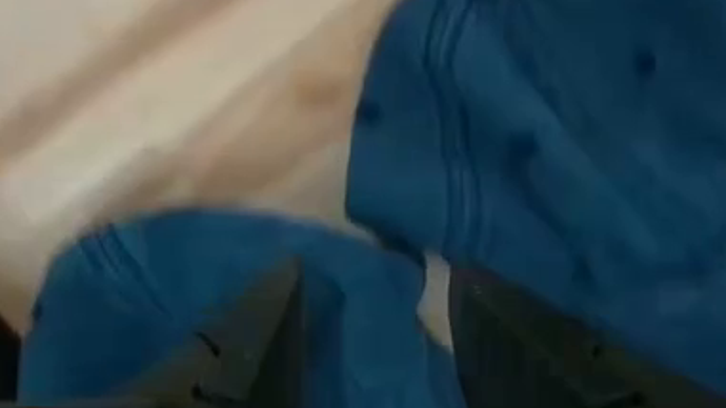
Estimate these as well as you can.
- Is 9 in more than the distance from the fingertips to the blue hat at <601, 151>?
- Yes
